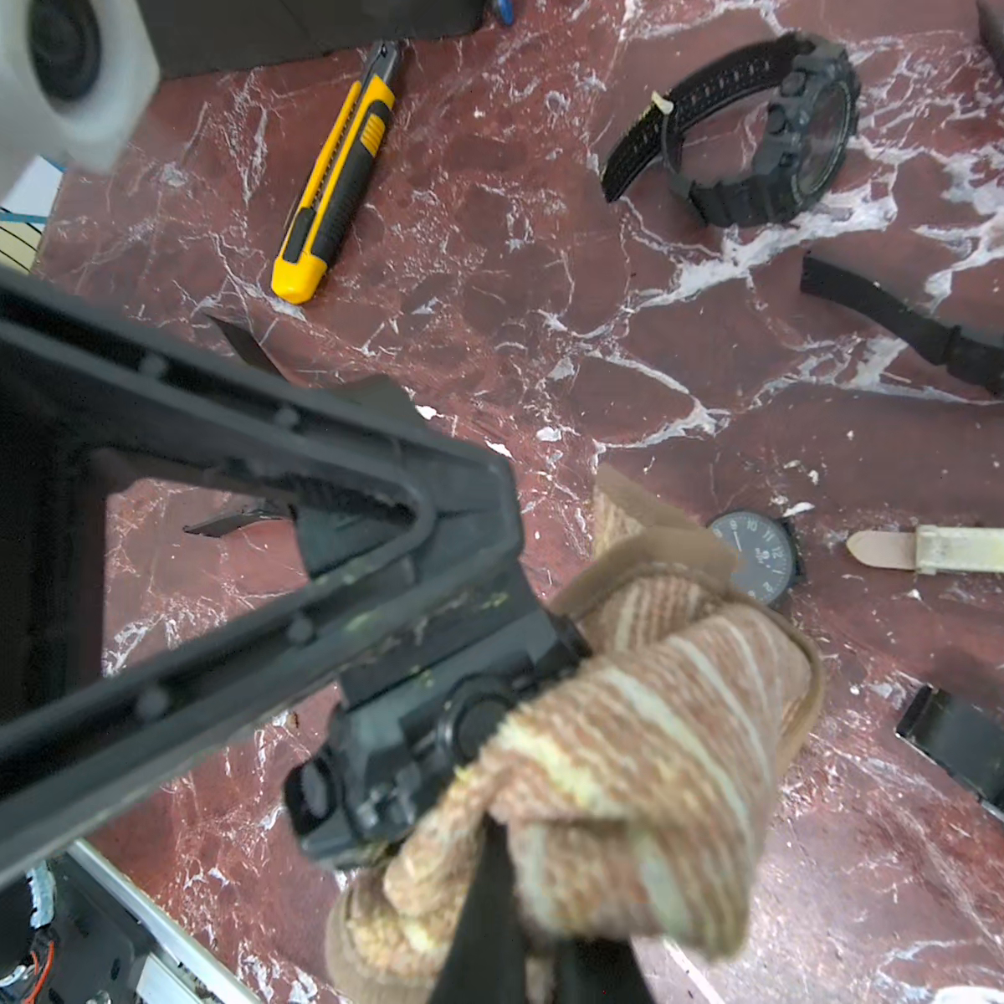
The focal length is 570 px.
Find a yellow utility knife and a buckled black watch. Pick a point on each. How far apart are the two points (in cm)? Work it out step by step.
Yellow utility knife: at (340, 179), depth: about 33.8 cm
Buckled black watch: at (802, 64), depth: about 21.4 cm
Gap across the image: about 22.0 cm
Depth gap = 33.8 - 21.4 = 12.4 cm
Distance = sqrt(gap across the image^2 + depth gap^2) = sqrt(22.0^2 + 12.4^2) = 25.3 cm
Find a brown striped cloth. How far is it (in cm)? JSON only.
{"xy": [629, 771], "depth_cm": 6.8}
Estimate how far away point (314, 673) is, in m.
0.066
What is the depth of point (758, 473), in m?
0.247
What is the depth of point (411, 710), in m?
0.074
